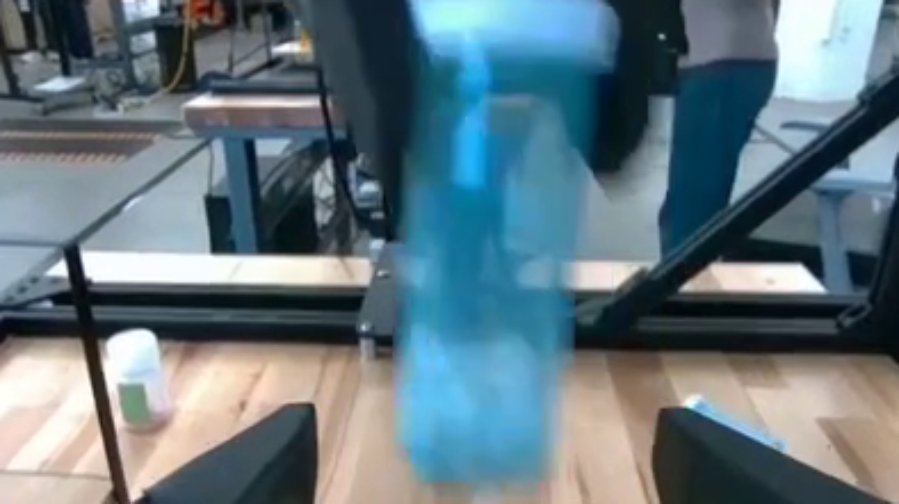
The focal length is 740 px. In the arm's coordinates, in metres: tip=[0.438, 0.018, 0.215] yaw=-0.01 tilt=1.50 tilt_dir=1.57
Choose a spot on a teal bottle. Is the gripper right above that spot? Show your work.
Teal bottle: pixel (489, 240)
Going straight down, the gripper lands at: (502, 442)
Gap right in the image ≈ -0.002 m
Gap up in the image ≈ 0.010 m
Image right, in the arm's axes = (cos(yaw), sin(yaw)) = (cos(-0.01), sin(-0.01)) = (1.000, -0.010)
Image up, in the arm's axes = (-sin(yaw), cos(yaw)) = (0.010, 1.000)
Move = gap right × image right + gap up × image up = -0.002 × (1.000, -0.010) + 0.010 × (0.010, 1.000) = (-0.002, 0.010) m
Target = tip + move = (0.438, 0.018) + (-0.002, 0.010) = (0.436, 0.028) m
Distance to move = √((-0.002)² + 0.010²) = 0.010 m
Lined up (within 0.02 m)? 0.010 < 0.02, so yes
